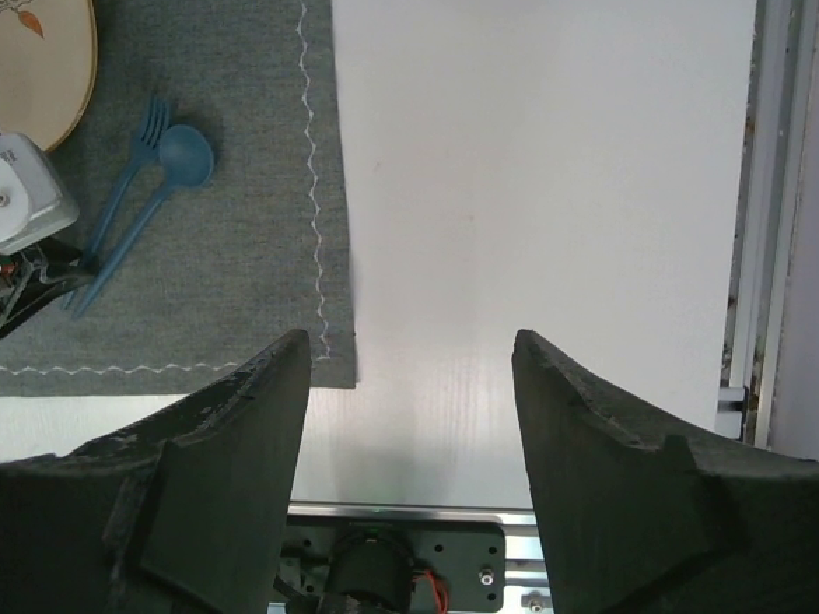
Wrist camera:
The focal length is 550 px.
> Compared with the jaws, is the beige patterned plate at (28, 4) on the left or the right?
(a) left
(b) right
a
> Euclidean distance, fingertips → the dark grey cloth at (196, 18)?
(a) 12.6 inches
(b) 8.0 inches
a
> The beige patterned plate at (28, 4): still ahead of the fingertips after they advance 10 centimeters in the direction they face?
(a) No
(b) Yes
b
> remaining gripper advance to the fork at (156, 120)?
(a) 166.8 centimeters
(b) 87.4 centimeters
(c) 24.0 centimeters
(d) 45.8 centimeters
c
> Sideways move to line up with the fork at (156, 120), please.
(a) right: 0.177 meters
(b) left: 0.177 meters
b
